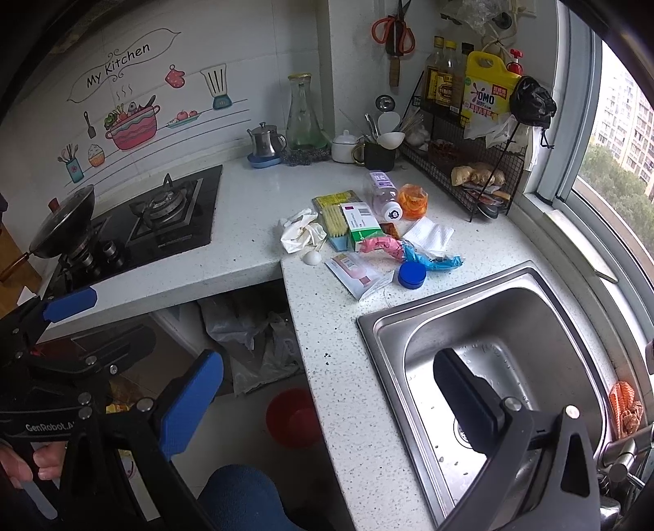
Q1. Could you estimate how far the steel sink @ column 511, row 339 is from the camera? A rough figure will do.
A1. 446 mm or so.

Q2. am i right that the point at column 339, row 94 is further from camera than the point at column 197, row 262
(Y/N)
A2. Y.

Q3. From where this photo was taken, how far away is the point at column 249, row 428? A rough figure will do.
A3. Roughly 909 mm from the viewpoint.

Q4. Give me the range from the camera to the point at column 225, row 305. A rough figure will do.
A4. Maybe 721 mm.

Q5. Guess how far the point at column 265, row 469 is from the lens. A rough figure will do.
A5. Its depth is about 788 mm.

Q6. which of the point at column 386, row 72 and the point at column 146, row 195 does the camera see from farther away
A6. The point at column 146, row 195, it's more distant.

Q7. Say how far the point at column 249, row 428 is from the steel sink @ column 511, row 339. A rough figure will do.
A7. I get 1034 mm.

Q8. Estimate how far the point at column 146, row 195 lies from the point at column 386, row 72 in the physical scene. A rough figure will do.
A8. 862 mm

